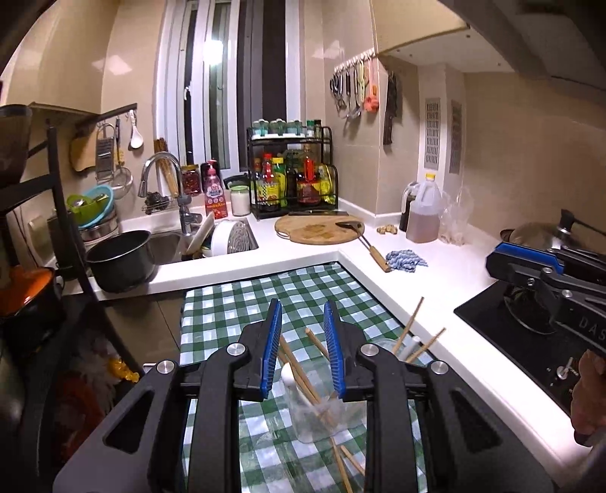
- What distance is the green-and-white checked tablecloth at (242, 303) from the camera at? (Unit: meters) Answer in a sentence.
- The depth is 0.574 metres.
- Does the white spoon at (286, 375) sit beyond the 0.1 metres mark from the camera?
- yes
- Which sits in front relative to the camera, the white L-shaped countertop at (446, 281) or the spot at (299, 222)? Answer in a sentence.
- It's the white L-shaped countertop at (446, 281).
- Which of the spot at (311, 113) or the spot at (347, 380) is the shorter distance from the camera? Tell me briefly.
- The spot at (347, 380).
